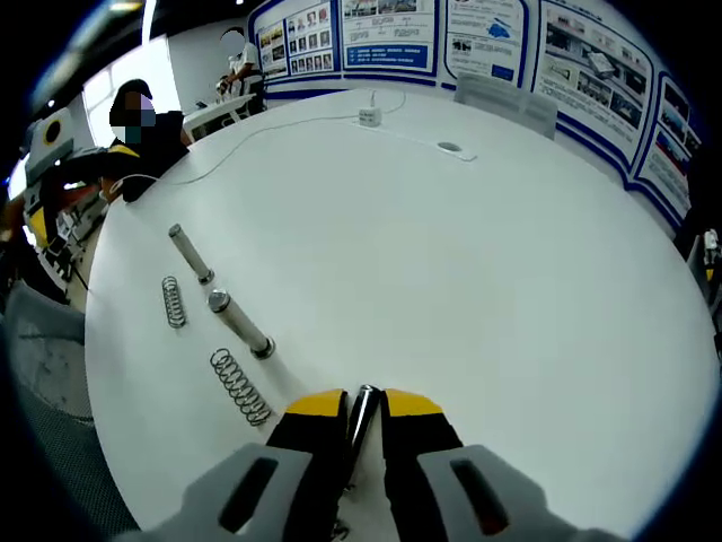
Need depth of the spot at pixel (240, 392) from the camera. Answer in centimeters. Answer in JSON.
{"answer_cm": 11.5}
Under 41cm from the camera, the spot at pixel (304, 259)? Answer in JSON.
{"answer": true}
Farther one, the spot at pixel (258, 174) or the spot at pixel (271, 250)? Answer in JSON.
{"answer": "spot at pixel (258, 174)"}
Which sits further from the lens, the spot at pixel (345, 265) or the spot at pixel (434, 335)? Answer in JSON.
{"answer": "spot at pixel (345, 265)"}
